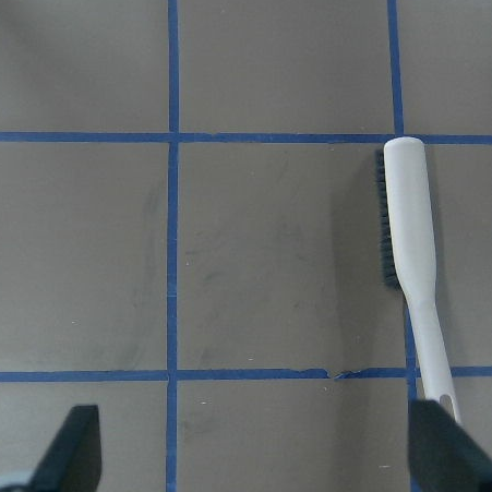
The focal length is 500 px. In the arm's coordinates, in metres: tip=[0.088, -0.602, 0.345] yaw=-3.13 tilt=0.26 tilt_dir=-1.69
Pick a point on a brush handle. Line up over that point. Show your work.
Brush handle: at (404, 153)
Spot straight below the gripper: (216, 347)
Gap right in the picture ≈ 0.177 m
Gap up in the picture ≈ 0.180 m
Picture right, in the arm's axes = (cos(yaw), sin(yaw)) = (cos(-3.13), sin(-3.13)) = (-1.000, -0.012)
Picture up, in the arm's axes = (-sin(yaw), cos(yaw)) = (0.012, -1.000)
Move = gap right × picture right + gap up × picture up = 0.177 × (-1.000, -0.012) + 0.180 × (0.012, -1.000) = (-0.175, -0.182) m
Target = tip + move = (0.088, -0.602) + (-0.175, -0.182) = (-0.087, -0.784) m
Distance to move = √((-0.175)² + (-0.182)²) = 0.252 m
Lined up before moving (within 0.02 m)? 0.252 ≥ 0.02, so no
